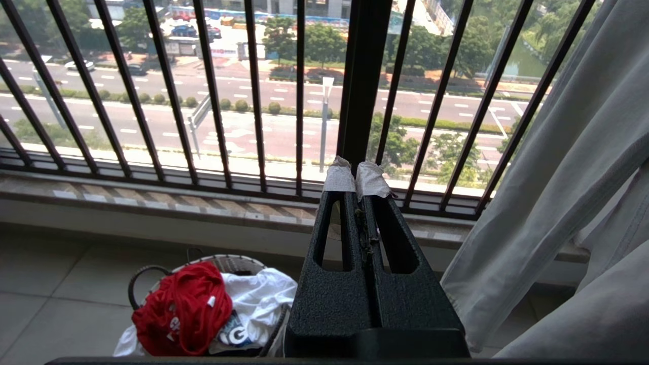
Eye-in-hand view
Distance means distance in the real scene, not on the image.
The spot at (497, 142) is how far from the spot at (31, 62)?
147 cm.

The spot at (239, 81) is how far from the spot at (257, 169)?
35 cm.

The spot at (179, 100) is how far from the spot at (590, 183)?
105 cm.

